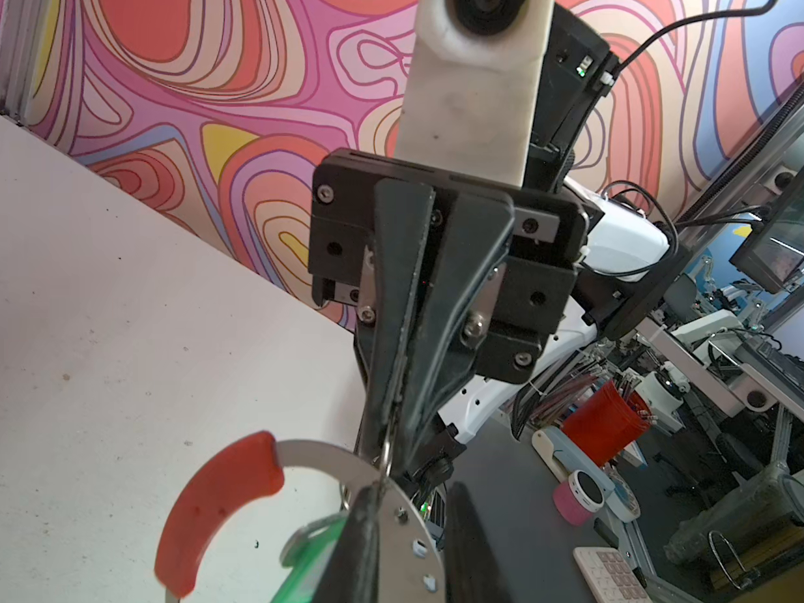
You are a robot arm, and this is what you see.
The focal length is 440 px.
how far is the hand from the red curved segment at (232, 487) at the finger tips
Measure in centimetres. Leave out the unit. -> 5.1
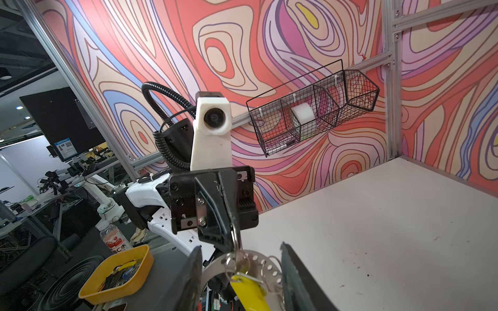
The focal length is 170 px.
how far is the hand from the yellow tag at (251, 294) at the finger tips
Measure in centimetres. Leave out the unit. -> 3.8
